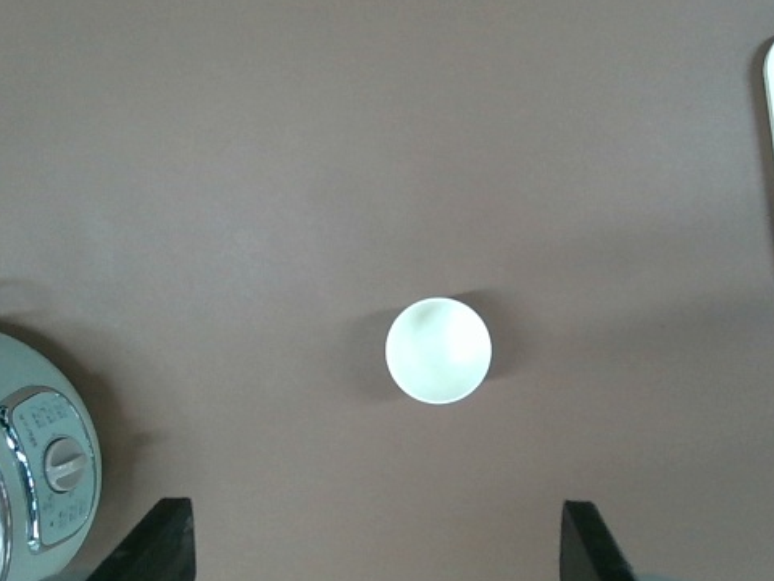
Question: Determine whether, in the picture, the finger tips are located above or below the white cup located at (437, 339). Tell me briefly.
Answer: The finger tips appear below the white cup located at (437, 339) in the picture.

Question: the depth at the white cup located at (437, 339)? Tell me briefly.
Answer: Looks like 51.3 cm.

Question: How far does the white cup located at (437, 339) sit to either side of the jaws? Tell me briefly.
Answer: I'd say 2.7 cm right.

